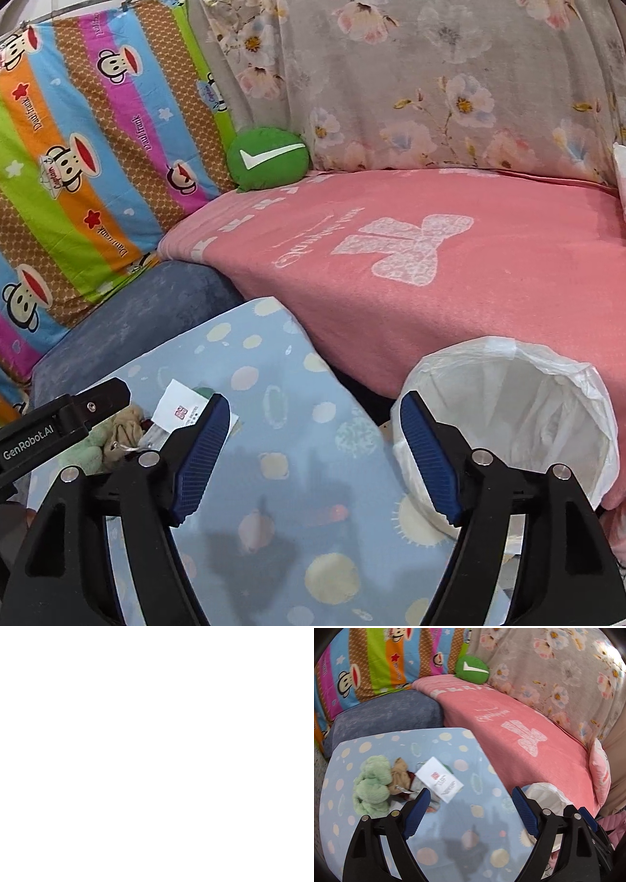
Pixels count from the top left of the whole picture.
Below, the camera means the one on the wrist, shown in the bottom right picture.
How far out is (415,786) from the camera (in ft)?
0.836

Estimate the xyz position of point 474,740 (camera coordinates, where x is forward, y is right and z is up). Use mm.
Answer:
(499, 16, 62)

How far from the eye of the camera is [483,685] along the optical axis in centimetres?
106.1

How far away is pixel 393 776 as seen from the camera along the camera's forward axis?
23.0cm

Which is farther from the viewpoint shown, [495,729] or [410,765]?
[495,729]

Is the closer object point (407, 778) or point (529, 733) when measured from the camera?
point (407, 778)

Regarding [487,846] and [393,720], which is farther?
[393,720]

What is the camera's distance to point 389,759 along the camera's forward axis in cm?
32.8

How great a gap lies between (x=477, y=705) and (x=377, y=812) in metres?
0.666

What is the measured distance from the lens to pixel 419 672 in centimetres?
74.6

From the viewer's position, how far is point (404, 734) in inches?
16.59

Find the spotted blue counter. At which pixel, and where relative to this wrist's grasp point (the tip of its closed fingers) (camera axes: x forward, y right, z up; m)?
[450, 745], offset (0.308, -0.072, 0.069)

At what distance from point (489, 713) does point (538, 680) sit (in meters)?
0.614

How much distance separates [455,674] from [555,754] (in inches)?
44.20

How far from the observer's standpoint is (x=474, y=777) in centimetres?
36.6

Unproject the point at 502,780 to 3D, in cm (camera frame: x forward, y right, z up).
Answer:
(53.5, 14.9, -11.9)

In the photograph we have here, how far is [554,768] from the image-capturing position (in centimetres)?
42.8

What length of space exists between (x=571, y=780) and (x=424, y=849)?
609 millimetres
